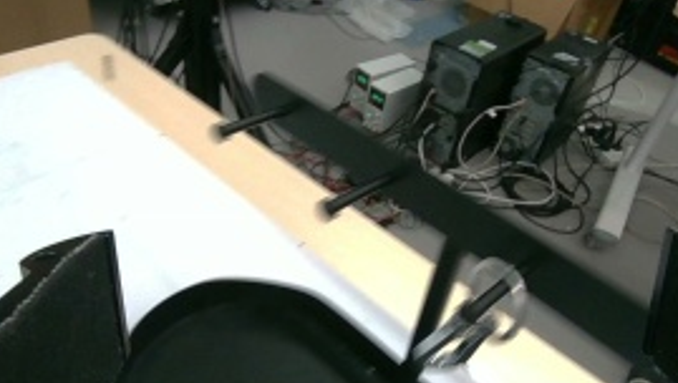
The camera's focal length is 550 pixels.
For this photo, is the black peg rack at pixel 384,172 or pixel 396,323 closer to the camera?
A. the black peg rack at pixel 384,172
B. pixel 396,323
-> A
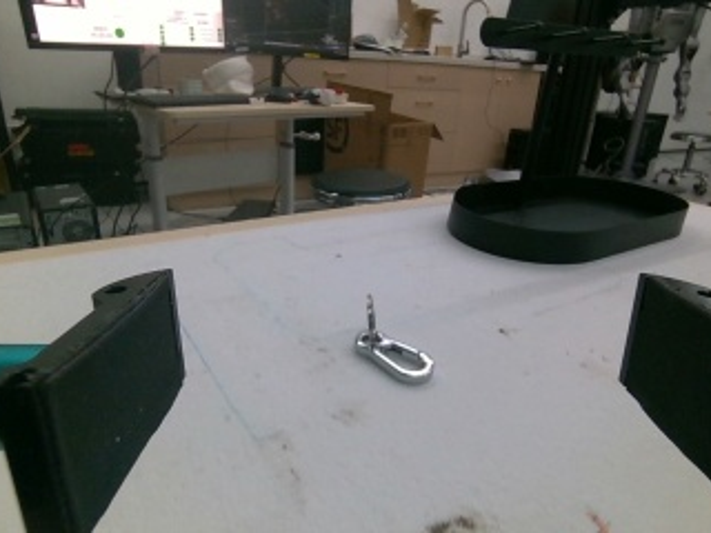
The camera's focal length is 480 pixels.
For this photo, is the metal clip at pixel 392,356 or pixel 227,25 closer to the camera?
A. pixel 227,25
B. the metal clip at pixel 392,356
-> B
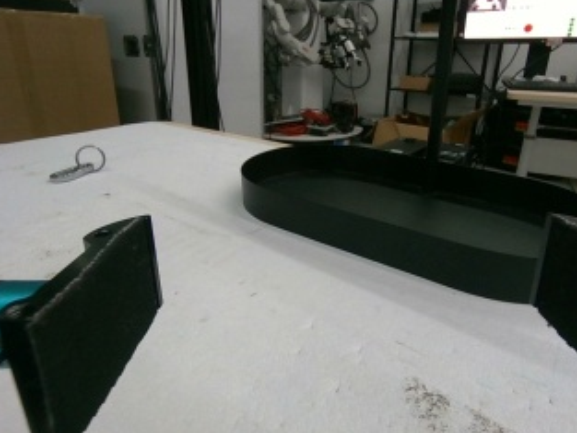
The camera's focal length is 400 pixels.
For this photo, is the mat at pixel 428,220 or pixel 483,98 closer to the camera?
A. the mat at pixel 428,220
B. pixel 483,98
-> A
